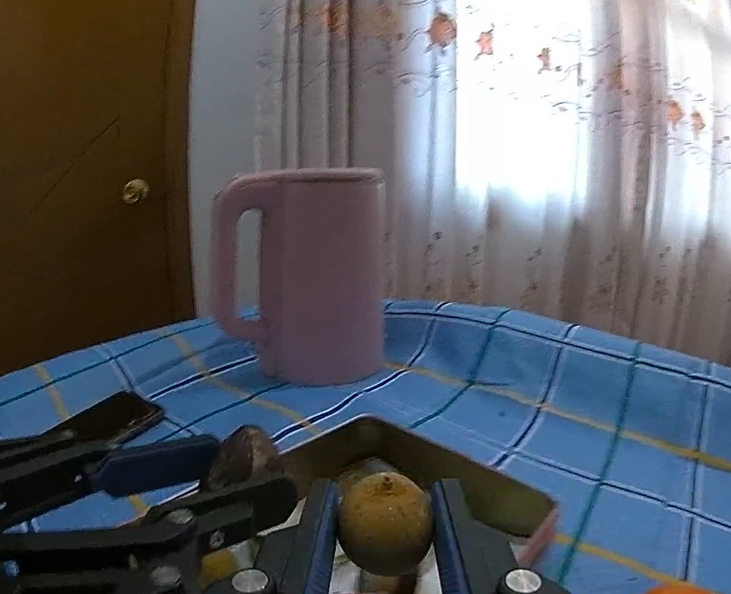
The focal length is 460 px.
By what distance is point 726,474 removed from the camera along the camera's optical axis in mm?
271

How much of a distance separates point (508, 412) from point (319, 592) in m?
0.349

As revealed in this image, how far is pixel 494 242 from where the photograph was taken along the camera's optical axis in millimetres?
1260

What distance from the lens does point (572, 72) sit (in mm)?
1182

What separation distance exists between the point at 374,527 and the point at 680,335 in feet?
6.489

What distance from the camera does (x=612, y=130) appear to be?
1.198 m

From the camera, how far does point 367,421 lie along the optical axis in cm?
30.0

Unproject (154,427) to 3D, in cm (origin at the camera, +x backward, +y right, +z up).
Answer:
(-35.9, -18.4, -10.7)

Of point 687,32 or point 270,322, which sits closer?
point 270,322

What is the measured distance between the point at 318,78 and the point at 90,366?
783 millimetres

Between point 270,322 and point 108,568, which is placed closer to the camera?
point 108,568

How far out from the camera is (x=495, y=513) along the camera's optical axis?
24.0cm

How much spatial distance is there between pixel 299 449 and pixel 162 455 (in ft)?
0.388

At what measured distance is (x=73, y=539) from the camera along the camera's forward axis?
0.279 ft

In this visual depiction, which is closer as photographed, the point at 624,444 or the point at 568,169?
the point at 624,444

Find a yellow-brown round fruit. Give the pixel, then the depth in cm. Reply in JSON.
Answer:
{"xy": [385, 524], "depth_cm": 9.7}

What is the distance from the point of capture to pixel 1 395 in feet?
1.133

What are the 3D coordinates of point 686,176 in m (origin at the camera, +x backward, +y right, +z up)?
(-1.421, 1.204, 0.517)
